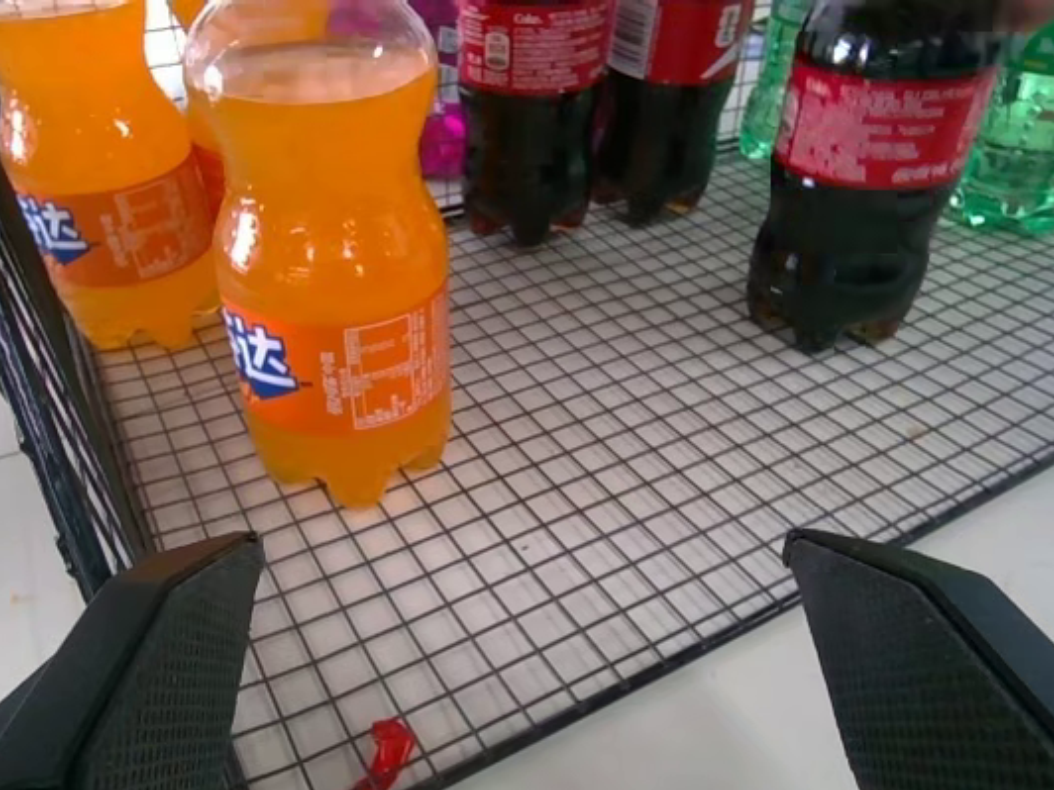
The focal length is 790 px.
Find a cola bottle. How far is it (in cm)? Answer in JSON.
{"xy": [892, 78], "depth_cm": 23.2}
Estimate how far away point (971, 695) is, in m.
0.068
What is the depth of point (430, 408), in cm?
22.7
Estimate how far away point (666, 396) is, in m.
0.282
